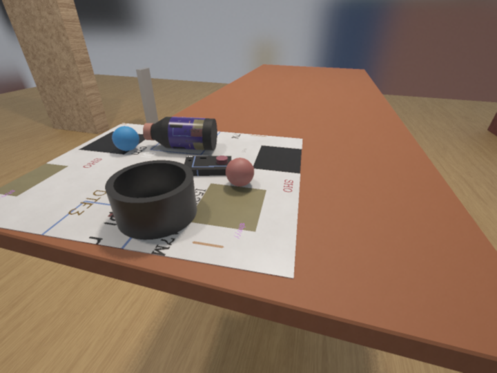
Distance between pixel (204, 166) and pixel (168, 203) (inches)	5
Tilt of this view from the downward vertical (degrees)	58
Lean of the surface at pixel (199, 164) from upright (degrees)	90
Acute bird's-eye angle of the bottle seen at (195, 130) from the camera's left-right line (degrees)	5
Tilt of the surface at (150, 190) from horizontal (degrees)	90
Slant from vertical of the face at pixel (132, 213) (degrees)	0
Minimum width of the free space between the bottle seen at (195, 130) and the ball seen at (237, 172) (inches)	3
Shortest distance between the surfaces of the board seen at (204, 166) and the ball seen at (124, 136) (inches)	4
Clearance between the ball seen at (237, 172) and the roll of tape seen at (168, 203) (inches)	2
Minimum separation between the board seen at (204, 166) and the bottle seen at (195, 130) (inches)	1
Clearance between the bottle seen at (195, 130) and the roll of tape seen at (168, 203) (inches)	5
